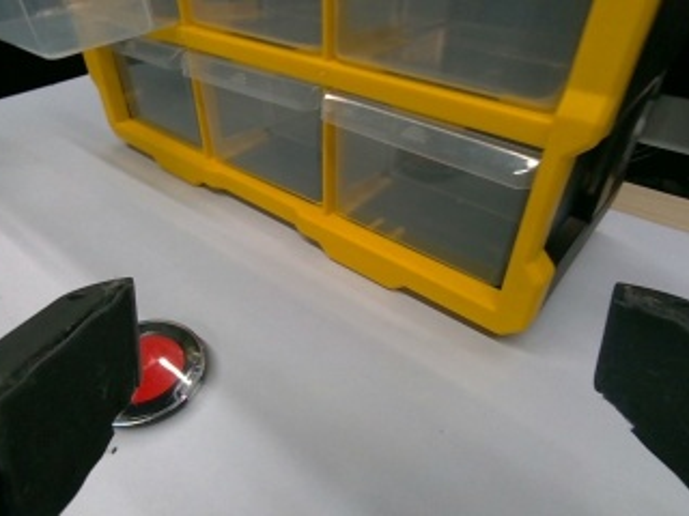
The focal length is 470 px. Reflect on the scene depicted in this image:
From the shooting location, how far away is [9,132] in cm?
45.2

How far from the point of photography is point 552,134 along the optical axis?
18.5cm

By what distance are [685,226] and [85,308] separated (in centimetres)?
39.2

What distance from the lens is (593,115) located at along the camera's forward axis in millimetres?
173

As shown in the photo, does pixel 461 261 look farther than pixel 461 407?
Yes

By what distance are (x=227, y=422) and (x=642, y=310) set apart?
18.2cm

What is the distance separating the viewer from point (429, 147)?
0.220 meters

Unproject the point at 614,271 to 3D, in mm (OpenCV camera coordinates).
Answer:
(168, 9, 300)

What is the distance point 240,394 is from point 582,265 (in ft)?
0.739

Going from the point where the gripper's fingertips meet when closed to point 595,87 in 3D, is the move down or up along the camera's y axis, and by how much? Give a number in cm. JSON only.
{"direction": "up", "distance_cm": 6.7}

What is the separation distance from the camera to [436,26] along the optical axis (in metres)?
0.203

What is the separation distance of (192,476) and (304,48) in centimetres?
21.8

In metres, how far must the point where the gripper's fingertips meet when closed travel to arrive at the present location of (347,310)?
0.157

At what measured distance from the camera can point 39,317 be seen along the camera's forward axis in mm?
70

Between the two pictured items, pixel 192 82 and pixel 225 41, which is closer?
pixel 225 41

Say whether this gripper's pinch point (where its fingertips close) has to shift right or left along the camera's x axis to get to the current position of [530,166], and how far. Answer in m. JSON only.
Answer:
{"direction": "right", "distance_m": 0.074}

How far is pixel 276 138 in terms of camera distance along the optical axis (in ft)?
0.998

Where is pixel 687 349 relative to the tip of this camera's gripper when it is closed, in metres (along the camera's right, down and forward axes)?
(0.049, 0.007, -0.039)

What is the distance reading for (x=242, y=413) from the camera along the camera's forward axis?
0.217 meters

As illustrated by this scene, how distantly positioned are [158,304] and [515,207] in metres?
0.202

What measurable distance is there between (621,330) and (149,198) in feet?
1.135

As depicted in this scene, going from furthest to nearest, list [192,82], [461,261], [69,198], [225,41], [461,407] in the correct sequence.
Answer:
1. [69,198]
2. [192,82]
3. [225,41]
4. [461,261]
5. [461,407]

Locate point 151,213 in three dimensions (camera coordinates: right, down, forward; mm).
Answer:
(-144, -33, 342)

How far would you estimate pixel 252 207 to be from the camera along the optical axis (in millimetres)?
350

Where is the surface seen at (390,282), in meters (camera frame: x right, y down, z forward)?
(0.027, 0.015, 0.278)

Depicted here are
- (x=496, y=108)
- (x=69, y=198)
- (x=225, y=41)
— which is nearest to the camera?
(x=496, y=108)

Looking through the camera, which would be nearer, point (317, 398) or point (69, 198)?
point (317, 398)
